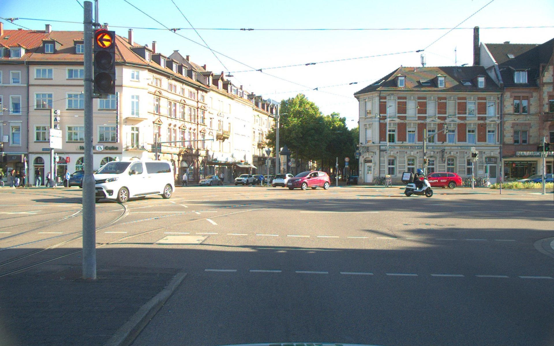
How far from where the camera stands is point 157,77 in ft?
201

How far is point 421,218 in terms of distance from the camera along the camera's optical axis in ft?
49.6

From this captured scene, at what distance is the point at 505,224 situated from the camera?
1373cm

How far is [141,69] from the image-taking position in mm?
58351

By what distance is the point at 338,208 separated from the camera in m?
18.6

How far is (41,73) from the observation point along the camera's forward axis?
5712 cm

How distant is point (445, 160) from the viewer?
2276 inches

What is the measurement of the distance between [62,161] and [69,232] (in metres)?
51.3

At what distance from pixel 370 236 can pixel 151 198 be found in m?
15.6

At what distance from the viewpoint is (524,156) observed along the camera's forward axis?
56.1 metres

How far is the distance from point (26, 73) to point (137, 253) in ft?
191

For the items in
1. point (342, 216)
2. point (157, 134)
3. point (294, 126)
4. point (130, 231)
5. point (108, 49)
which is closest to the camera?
point (108, 49)

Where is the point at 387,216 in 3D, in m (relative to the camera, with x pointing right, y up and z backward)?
(3.50, -1.46, -15.44)

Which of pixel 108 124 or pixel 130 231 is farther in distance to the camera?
pixel 108 124

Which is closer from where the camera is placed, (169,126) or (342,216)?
(342,216)

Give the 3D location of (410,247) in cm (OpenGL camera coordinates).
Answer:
(263, -150, -949)

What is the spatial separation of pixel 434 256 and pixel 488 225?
5846 millimetres

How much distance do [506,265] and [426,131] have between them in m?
52.4

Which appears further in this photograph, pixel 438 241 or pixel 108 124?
pixel 108 124

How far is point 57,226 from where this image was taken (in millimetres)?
11964

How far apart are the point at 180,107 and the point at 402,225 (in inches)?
2307

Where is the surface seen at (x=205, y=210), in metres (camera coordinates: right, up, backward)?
(-2.74, -1.39, -16.72)

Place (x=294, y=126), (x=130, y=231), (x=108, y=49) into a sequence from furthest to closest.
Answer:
(x=294, y=126), (x=130, y=231), (x=108, y=49)
